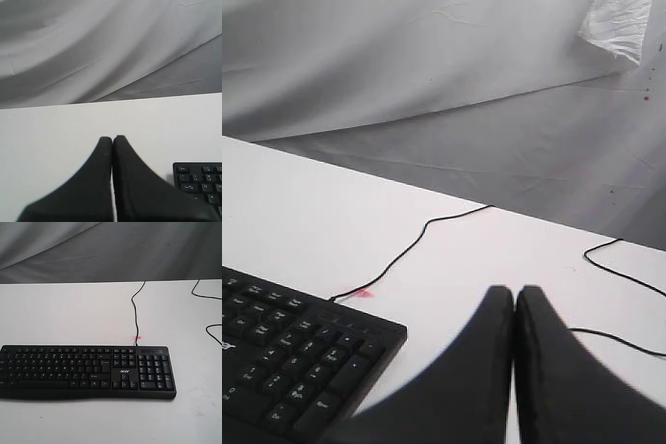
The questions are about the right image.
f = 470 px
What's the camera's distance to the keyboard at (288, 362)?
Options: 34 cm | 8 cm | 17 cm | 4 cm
34 cm
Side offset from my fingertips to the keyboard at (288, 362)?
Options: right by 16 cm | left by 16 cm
left by 16 cm
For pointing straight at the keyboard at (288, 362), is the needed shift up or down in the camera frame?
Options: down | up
down
